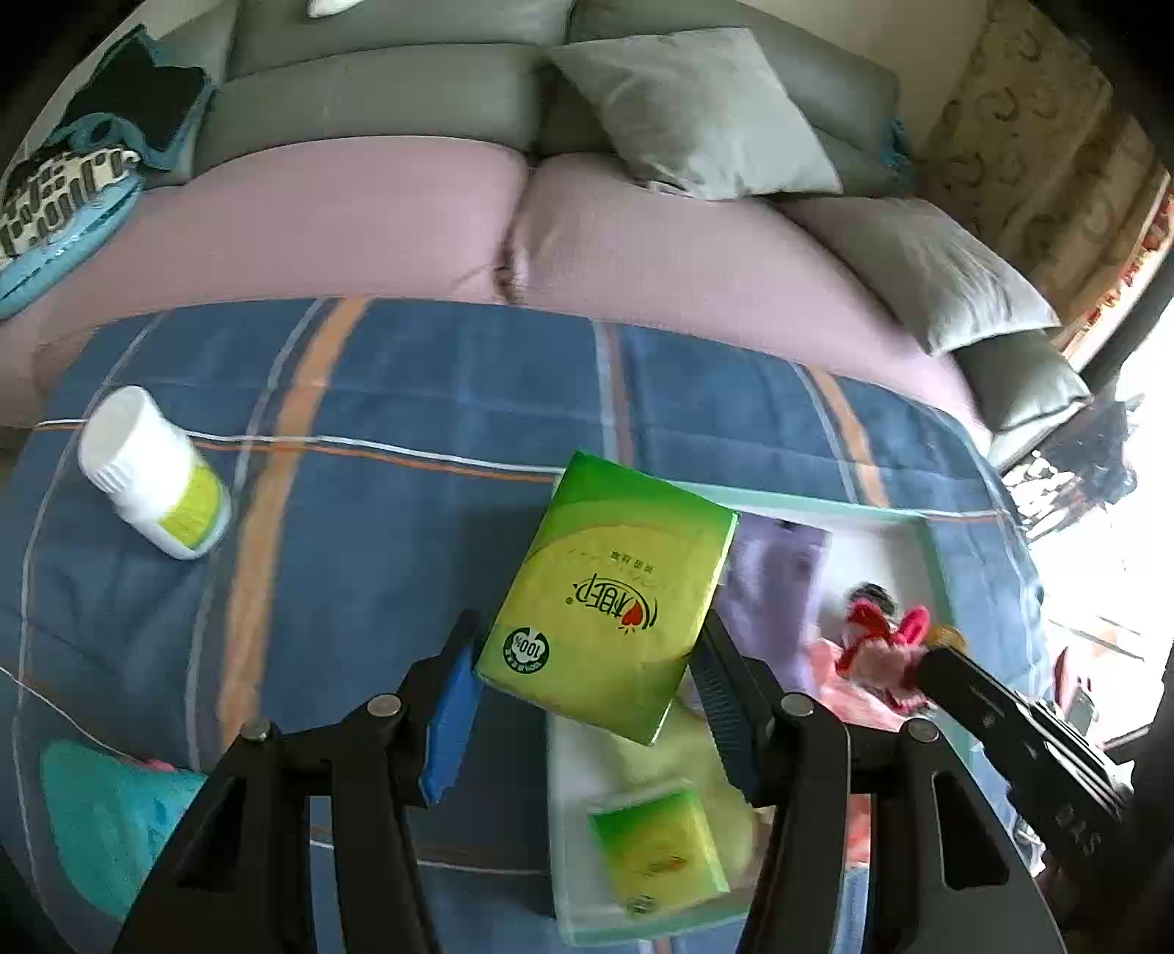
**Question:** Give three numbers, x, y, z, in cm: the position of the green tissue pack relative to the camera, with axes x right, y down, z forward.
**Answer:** 0.6, 2.0, 10.7

